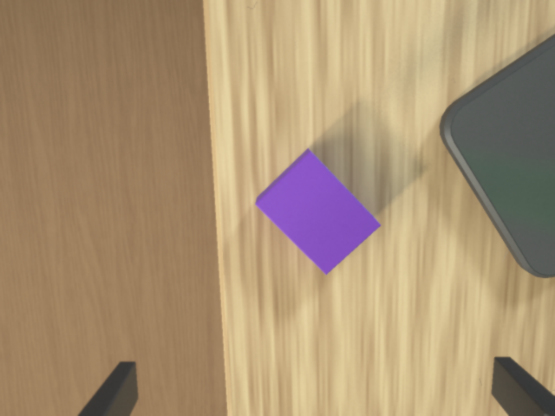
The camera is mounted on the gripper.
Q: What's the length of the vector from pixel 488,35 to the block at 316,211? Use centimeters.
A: approx 8.3 centimeters
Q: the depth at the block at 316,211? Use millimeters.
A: Maybe 160 millimeters.
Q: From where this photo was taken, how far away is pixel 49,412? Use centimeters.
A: 115.6 centimeters from the camera.
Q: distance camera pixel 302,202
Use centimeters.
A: Looks like 15.9 centimeters.
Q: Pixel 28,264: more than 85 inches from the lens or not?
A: nope
